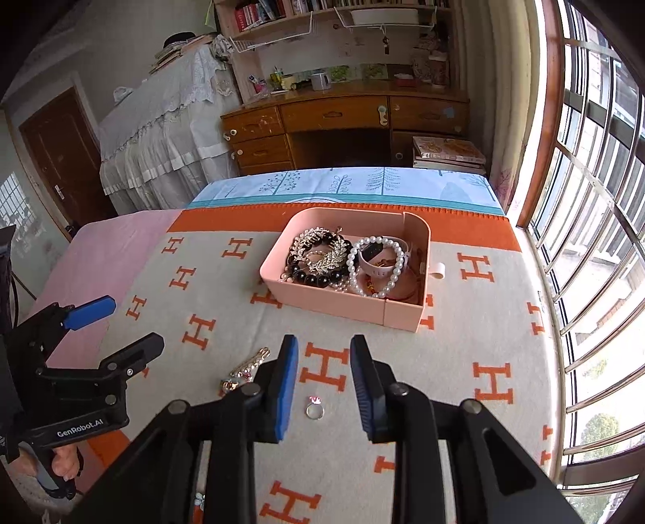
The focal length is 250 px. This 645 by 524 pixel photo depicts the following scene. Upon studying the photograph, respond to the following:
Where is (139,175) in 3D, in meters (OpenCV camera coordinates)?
(-1.297, -0.717, 1.268)

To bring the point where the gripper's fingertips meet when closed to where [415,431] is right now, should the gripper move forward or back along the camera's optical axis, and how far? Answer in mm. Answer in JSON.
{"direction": "back", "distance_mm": 74}

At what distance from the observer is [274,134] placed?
1.048 m

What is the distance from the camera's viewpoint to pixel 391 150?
978 millimetres

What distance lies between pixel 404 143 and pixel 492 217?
0.778 meters

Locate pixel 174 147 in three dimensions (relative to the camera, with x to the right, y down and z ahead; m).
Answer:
(-0.866, -0.758, 1.093)

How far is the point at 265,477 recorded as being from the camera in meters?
0.169

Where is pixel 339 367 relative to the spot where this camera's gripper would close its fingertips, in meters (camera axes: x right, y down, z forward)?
(0.015, 0.051, 0.102)

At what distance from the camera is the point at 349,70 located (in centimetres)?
108.2

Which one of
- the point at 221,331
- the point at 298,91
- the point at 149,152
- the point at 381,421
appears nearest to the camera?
the point at 381,421

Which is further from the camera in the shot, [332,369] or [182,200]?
[182,200]

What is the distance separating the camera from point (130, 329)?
0.310 metres

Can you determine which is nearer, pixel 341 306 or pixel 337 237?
pixel 341 306

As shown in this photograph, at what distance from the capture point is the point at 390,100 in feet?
2.587

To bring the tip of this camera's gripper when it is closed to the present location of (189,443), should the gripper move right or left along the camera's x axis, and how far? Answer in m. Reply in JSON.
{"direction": "left", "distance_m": 0.041}

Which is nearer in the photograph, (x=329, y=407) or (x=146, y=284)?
(x=329, y=407)

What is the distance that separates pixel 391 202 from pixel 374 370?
34.4 cm

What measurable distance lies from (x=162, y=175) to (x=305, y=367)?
5.320 ft

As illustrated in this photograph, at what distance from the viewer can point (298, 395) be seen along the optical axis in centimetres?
21.9

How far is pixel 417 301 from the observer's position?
252 millimetres

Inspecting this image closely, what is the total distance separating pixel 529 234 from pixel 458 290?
80.3 cm

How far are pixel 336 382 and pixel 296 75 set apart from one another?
167.0cm

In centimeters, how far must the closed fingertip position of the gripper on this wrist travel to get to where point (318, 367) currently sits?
11.8

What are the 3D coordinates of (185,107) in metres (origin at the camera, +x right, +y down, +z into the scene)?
(-0.763, -0.939, 0.960)

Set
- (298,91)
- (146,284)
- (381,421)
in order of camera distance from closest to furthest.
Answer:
(381,421)
(146,284)
(298,91)

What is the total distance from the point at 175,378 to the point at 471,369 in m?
0.335

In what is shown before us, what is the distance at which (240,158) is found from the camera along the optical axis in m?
1.200
